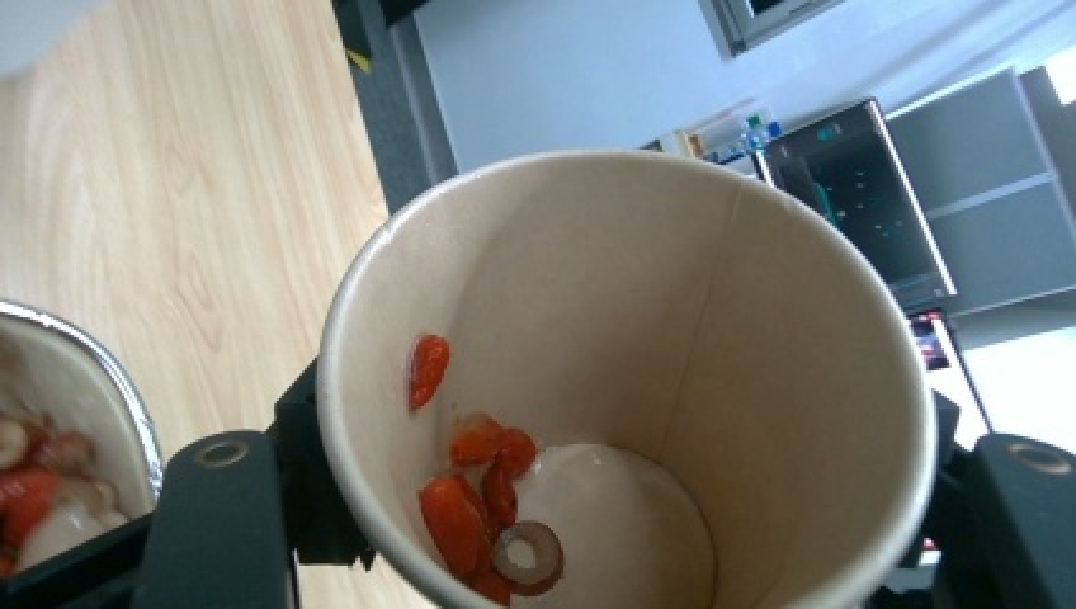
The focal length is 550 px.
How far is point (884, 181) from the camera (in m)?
1.57
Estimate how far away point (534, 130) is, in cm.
157.4
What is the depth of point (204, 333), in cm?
31.9
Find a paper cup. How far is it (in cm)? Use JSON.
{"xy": [671, 323], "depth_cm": 11.8}
